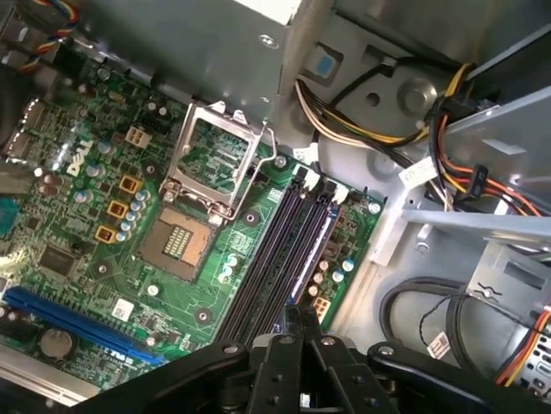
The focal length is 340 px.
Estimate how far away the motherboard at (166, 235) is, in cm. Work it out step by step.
Physical size ≈ 20.3 cm
Endpoints: (95, 385), (225, 112)
Apparent size = sqrt((225 - 95)^2 + (385 - 112)^2) = 302 px
Depth = focal length * physical size / apparent size = 340 * 20.3 / 302 = 22.9 cm
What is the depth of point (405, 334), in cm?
25.3
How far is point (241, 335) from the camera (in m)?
0.228
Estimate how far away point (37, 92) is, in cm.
18.6
